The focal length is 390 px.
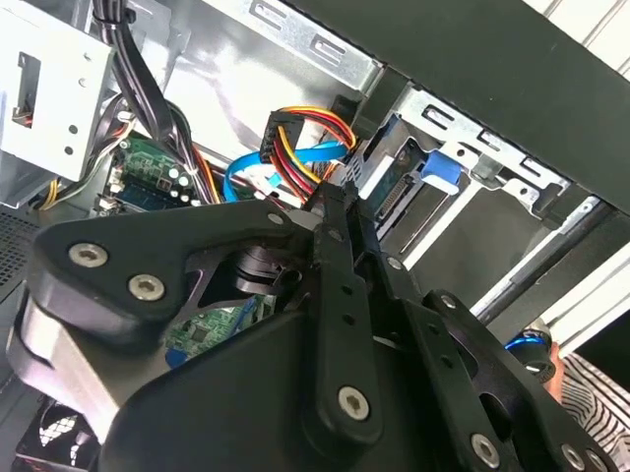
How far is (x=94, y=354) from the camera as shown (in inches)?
2.54

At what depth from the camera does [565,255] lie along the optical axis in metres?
0.17

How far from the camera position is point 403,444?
0.224 feet

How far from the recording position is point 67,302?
6.5cm

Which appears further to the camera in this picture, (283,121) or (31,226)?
(31,226)

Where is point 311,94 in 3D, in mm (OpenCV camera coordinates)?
(-1, -108, 303)

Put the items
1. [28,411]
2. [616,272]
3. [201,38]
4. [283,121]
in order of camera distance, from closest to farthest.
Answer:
[283,121] < [201,38] < [28,411] < [616,272]

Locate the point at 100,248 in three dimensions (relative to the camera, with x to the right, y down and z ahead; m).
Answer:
(-0.040, 0.003, 0.073)

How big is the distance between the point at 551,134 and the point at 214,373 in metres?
0.14

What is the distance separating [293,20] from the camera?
4.92 inches

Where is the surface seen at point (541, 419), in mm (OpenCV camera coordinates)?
(50, 40, 84)

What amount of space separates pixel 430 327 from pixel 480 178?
0.332 feet

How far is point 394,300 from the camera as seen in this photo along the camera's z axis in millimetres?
107

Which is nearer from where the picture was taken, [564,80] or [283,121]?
[564,80]

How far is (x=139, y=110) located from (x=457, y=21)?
0.17 meters

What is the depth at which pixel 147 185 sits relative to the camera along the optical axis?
1.073ft

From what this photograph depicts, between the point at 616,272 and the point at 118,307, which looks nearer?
the point at 118,307

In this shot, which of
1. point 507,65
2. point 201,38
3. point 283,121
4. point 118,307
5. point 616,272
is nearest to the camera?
point 118,307

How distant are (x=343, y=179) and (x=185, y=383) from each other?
18.1 cm

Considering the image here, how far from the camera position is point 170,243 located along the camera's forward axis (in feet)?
0.27

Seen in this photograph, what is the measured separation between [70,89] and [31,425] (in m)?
0.31

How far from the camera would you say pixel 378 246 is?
131 millimetres

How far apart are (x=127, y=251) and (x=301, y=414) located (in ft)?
0.15
